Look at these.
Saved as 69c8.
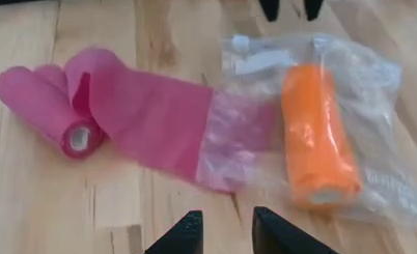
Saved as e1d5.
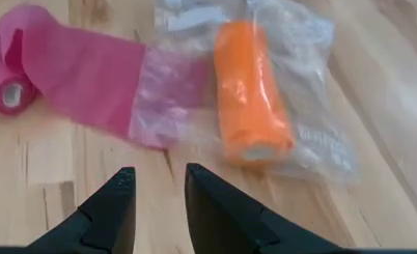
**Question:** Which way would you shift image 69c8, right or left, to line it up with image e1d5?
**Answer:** left

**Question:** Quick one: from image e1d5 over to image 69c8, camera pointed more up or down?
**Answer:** up

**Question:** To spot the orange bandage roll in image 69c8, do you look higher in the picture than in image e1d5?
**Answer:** no

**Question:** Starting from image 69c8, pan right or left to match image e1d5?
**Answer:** right

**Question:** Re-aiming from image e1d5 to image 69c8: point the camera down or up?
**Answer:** up

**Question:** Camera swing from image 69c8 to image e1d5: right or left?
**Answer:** right

